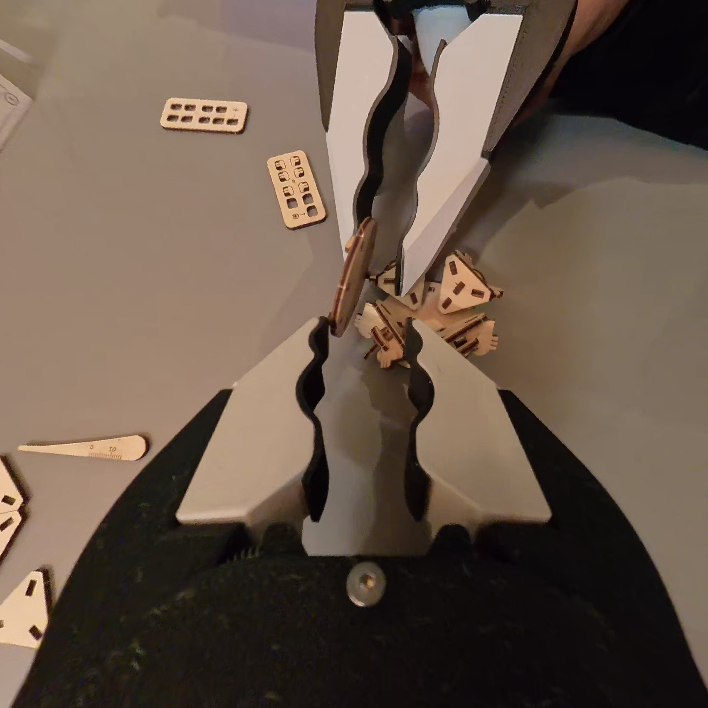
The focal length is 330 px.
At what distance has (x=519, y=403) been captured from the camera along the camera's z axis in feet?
0.29

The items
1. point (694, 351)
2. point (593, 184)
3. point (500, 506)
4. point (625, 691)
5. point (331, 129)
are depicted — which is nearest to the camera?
point (625, 691)

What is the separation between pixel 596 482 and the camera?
0.07 m

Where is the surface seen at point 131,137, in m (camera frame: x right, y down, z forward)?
(-0.143, -0.140, 0.226)

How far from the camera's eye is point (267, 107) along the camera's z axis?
0.23 metres

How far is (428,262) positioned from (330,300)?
62 mm

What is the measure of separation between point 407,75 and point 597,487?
15.9cm

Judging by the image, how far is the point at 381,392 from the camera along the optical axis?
17.2cm

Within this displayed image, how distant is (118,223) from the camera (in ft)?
0.68

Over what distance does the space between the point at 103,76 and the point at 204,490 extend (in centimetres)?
31.4

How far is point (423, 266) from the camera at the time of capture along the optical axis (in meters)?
0.15

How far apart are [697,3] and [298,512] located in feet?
0.93

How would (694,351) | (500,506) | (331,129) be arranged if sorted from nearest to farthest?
1. (500,506)
2. (331,129)
3. (694,351)

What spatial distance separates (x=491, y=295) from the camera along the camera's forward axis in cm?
14.9

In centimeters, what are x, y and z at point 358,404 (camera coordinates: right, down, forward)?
(0.3, 2.6, 17.1)

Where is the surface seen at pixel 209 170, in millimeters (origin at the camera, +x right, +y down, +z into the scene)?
(-90, -115, 217)

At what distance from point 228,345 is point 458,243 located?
14.3 centimetres

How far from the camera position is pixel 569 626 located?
0.145 feet

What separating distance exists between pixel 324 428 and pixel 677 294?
21.0 centimetres

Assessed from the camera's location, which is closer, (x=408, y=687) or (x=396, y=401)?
(x=408, y=687)

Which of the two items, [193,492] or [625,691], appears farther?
[193,492]

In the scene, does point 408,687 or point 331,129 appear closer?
point 408,687

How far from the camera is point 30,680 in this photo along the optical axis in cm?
4.7
